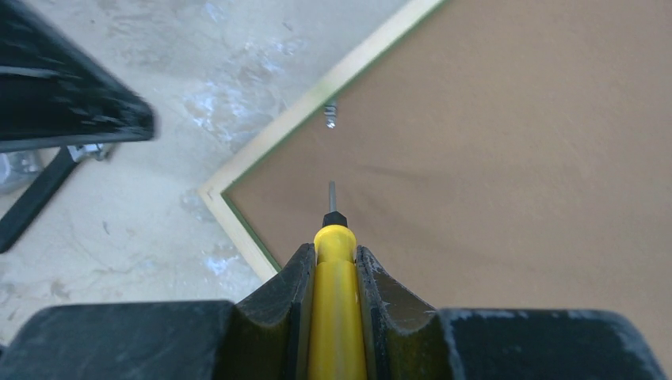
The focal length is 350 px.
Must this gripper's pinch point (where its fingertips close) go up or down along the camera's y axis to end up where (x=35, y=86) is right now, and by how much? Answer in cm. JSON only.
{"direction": "up", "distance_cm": 6.1}

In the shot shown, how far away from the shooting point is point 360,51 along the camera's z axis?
0.811 ft

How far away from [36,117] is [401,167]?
7.84 inches

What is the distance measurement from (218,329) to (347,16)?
0.278 m

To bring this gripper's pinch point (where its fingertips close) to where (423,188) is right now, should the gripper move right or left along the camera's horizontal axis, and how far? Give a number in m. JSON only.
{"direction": "right", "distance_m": 0.060}

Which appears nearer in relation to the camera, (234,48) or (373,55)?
(373,55)

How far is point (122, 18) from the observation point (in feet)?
0.991

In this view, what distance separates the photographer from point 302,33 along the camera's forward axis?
272 mm

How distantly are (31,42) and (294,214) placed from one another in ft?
0.600

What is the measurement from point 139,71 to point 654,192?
40.6 centimetres

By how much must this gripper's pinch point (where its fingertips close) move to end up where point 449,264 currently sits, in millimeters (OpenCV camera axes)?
(79, 24, 100)

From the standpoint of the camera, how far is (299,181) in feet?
0.867

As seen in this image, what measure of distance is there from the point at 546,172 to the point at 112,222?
0.354m

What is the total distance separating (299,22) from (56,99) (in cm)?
19.9

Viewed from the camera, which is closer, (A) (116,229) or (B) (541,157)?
(B) (541,157)

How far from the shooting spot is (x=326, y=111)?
0.256 metres

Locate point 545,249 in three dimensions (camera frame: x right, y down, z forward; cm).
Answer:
(14.1, 3.8, 23.7)

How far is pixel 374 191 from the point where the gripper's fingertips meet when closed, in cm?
11.2

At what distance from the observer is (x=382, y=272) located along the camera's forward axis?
10.6 cm

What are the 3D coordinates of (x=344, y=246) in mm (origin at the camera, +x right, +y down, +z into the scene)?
(1, 20, 134)

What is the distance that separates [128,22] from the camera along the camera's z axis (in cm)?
30.1

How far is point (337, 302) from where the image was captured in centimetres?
8.4

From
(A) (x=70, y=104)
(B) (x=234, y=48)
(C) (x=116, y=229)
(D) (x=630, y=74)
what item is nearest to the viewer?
(A) (x=70, y=104)

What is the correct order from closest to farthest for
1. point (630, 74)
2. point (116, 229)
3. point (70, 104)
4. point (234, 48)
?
point (70, 104) < point (630, 74) < point (234, 48) < point (116, 229)

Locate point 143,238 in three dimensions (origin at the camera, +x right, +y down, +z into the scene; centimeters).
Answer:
(-17.4, 3.8, 29.8)

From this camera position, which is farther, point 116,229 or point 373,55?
point 116,229

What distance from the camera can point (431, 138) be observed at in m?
0.246
